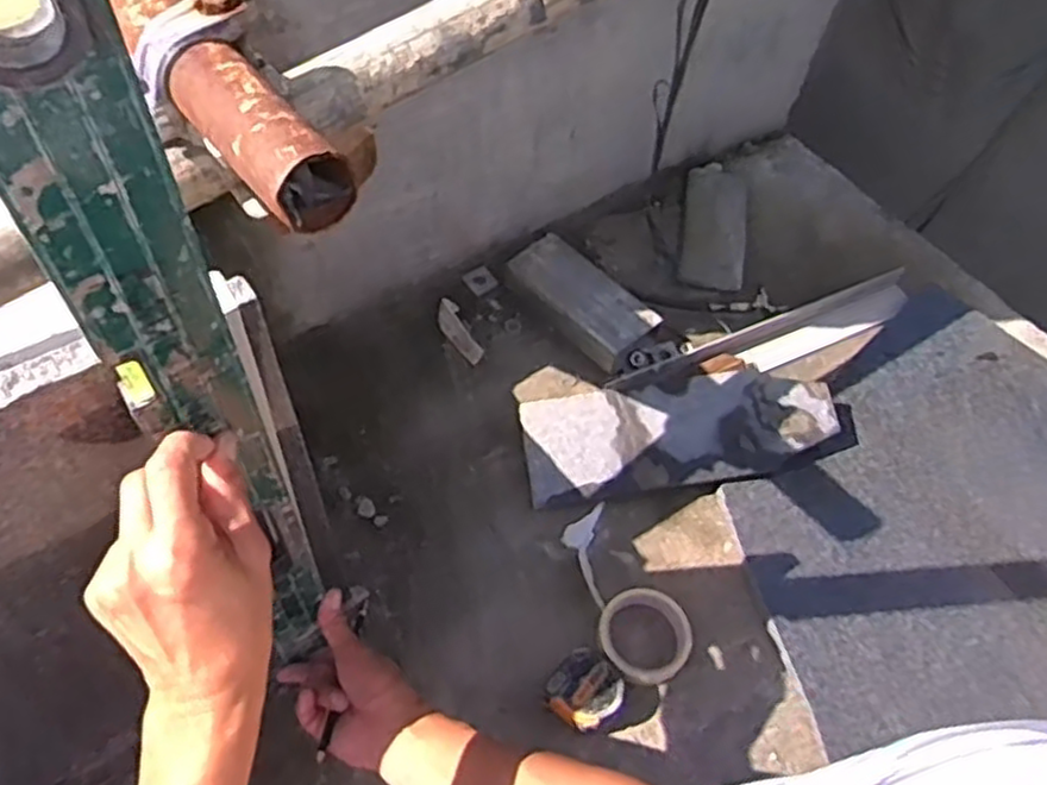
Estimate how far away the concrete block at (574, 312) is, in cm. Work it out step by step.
Edges: (522, 251), (636, 347)
Physical size: about 19.4 cm
Size in the image = sqrt((636 - 522)^2 + (347 - 251)^2) = 149 px
Focal length: about 810 px
Distance = focal length * physical size / size in the image = 810 * 19.4 / 149 = 105.5 cm
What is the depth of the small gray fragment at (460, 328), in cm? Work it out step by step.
Edges: (440, 301), (477, 364)
Physical size: about 9.5 cm
Size in the image = sqrt((477 - 440)^2 + (364 - 301)^2) = 73 px
Distance = focal length * physical size / size in the image = 810 * 9.5 / 73 = 105.4 cm
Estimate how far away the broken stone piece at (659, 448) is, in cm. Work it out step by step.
Edges: (525, 456), (836, 409)
Physical size: about 36.5 cm
Size in the image = sqrt((836 - 525)^2 + (456 - 409)^2) = 315 px
Distance = focal length * physical size / size in the image = 810 * 36.5 / 315 = 93.9 cm
